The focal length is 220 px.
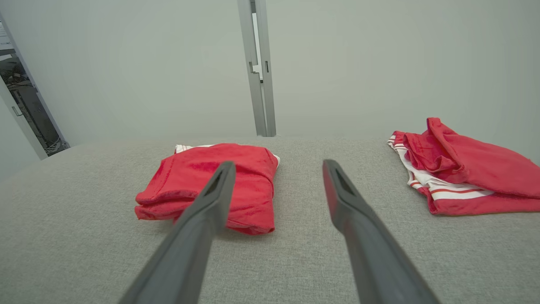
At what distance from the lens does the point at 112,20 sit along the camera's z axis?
74.1cm

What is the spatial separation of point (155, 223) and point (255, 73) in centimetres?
58.6

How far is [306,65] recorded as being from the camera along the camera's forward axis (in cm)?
69.7

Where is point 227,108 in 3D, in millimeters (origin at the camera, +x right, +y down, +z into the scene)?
(-159, -163, 823)

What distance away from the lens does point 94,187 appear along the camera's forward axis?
380 millimetres

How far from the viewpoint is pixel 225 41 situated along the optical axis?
27.95 inches

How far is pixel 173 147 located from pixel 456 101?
2.704 ft

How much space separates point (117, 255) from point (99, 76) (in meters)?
0.894

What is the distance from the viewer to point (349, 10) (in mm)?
606

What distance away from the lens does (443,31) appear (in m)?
0.585

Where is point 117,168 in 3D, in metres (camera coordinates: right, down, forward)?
(-0.302, 0.033, 0.434)

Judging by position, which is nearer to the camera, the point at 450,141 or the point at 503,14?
the point at 450,141

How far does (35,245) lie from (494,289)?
52.5 cm

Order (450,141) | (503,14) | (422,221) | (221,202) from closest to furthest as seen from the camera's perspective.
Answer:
(221,202) → (422,221) → (450,141) → (503,14)

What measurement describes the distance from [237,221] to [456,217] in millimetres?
257

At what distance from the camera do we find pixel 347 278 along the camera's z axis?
211 mm

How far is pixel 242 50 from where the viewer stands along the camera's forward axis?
2.348 feet

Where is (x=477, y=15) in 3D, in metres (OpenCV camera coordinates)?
(0.555, -0.366, 0.550)

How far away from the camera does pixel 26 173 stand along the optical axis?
1.573ft

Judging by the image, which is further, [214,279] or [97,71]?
[97,71]

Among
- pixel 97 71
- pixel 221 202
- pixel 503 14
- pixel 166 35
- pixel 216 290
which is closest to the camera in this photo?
pixel 221 202

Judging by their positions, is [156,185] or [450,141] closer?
[156,185]

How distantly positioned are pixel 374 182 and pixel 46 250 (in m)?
0.452
